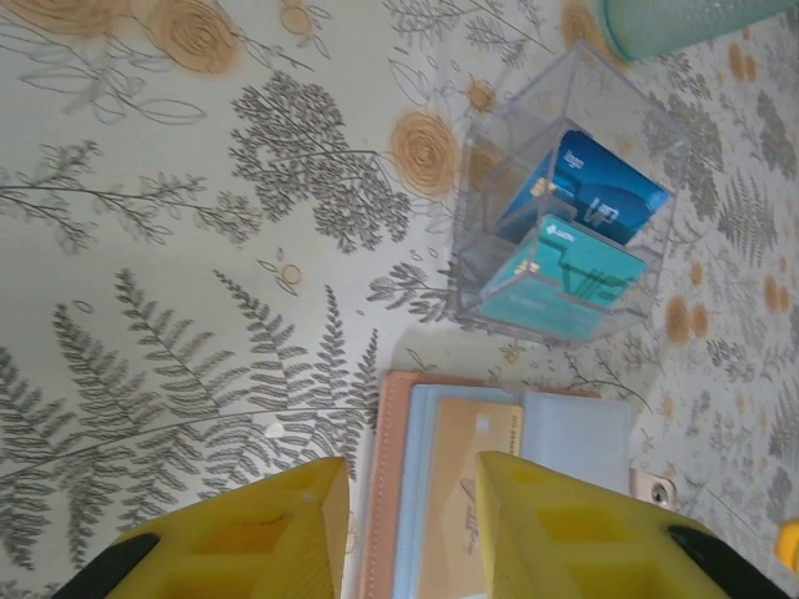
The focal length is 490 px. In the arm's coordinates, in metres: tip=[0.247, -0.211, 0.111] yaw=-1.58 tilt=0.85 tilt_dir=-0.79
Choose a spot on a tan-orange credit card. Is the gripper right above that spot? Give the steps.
Tan-orange credit card: pixel (472, 427)
Spot straight below the gripper: (237, 425)
Error right in the picture ≈ 0.103 m
Error up in the picture ≈ -0.010 m
Picture right, in the arm's axes = (cos(yaw), sin(yaw)) = (cos(-1.58), sin(-1.58)) = (-0.009, -1.000)
Picture up, in the arm's axes = (-sin(yaw), cos(yaw)) = (1.000, -0.009)
Move = error right × picture right + error up × picture up = 0.103 × (-0.009, -1.000) + (-0.010) × (1.000, -0.009) = (-0.011, -0.103) m
Target = tip + move = (0.247, -0.211) + (-0.011, -0.103) = (0.236, -0.314) m
Length of the move = √((-0.011)² + (-0.103)²) = 0.104 m
Lined up (within 0.02 m)? 0.104 ≥ 0.02, so no
